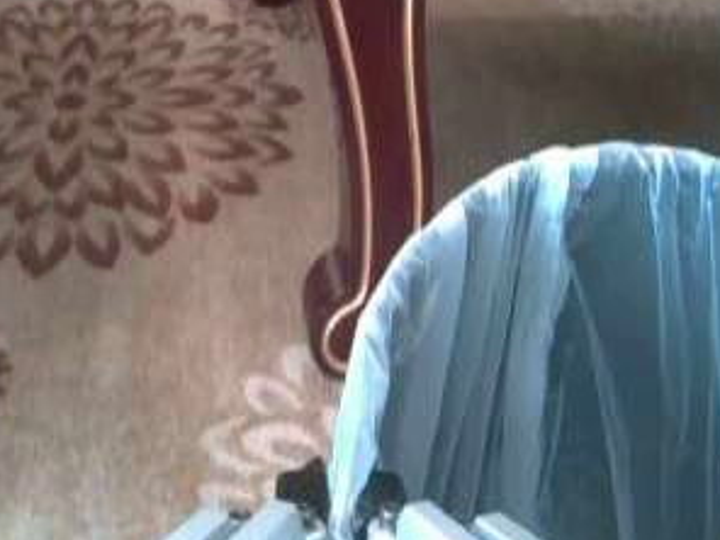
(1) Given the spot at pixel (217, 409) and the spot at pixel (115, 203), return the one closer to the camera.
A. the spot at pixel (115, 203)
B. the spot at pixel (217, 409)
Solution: B.
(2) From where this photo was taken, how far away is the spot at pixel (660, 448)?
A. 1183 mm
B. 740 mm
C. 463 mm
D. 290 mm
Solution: D.
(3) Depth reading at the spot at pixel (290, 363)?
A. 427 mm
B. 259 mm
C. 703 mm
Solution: C.
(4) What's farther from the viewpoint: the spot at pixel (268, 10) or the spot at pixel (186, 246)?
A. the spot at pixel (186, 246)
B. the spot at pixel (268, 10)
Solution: B.
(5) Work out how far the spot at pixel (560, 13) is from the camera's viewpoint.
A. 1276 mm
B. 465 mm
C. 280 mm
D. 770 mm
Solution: A.
